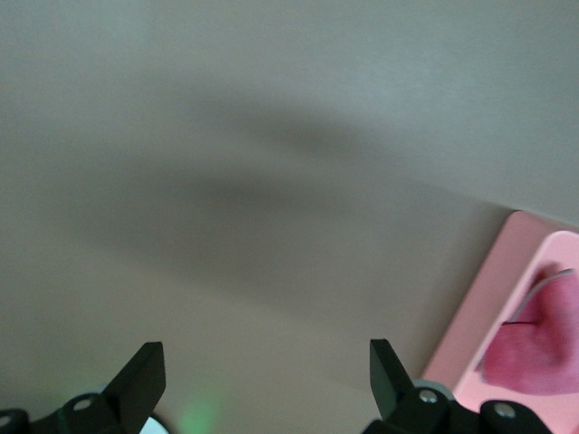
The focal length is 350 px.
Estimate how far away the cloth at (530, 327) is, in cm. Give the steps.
Physical size ≈ 12.8 cm
Endpoints: (530, 291), (530, 393)
Apparent size = 393 − 291 = 102 px
Distance = focal length × physical size / apparent size = 350 × 12.8 / 102 = 43.9 cm
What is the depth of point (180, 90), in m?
0.444
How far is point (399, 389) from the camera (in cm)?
11.3
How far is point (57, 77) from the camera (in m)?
0.467
